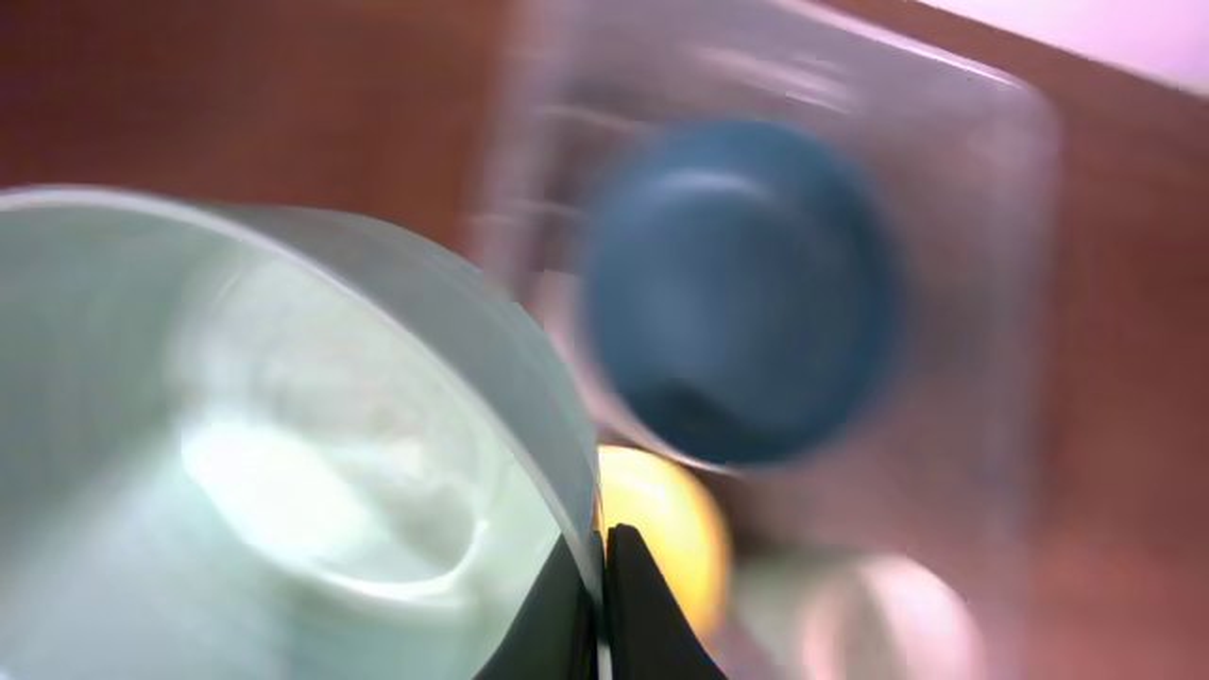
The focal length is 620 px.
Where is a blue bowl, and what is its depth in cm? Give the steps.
Pixel: (735, 284)
Edges: (655, 140), (822, 438)
Size in pixels = √((822 - 655)² + (438 - 140)²) = 342 px
Actual size ≈ 20.0 cm
Distance = focal length · actual size / size in pixels = 620 · 20.0 / 342 = 36.3 cm
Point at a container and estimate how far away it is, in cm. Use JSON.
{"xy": [992, 140], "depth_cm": 50.4}
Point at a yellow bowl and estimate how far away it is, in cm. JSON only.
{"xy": [660, 529], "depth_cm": 32.3}
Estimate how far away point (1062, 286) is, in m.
0.495
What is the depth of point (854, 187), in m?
0.376
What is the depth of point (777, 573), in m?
0.378
